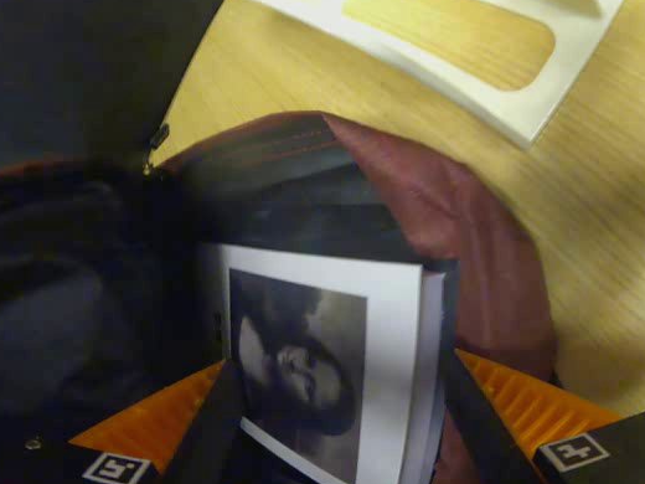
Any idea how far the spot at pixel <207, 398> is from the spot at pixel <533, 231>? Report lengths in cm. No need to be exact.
16

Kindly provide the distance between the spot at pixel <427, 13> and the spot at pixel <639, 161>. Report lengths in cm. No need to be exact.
16

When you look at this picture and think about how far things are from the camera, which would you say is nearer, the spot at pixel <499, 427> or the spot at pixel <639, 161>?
spot at pixel <499, 427>

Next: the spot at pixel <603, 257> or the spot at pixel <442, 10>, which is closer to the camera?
spot at pixel <603, 257>

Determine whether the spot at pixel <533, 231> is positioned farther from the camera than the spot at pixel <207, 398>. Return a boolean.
true

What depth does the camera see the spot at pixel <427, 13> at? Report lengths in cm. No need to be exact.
20

